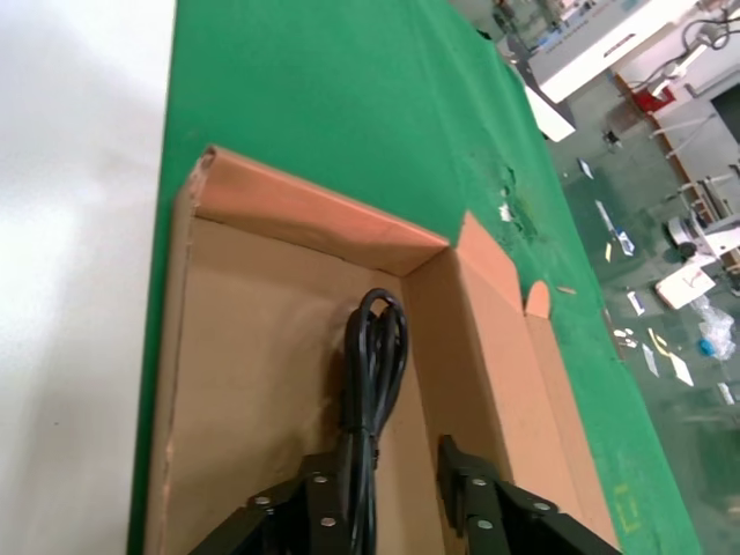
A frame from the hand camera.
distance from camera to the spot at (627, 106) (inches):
258.3
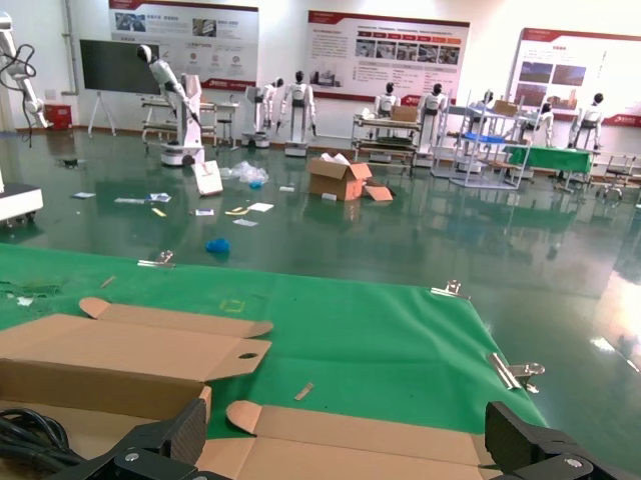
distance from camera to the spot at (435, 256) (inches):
123.2
